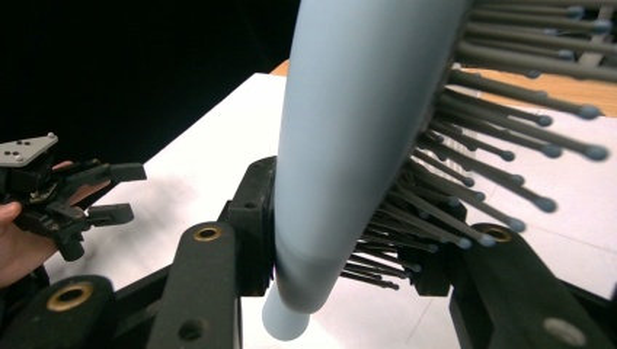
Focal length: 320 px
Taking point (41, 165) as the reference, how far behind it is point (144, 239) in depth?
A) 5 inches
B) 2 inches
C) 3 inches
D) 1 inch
C)
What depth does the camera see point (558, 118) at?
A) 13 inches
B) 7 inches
A)
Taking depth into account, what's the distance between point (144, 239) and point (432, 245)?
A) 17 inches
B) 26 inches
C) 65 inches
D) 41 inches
A)
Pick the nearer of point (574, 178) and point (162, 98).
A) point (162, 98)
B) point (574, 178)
B)
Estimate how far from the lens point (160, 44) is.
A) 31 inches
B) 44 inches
B)
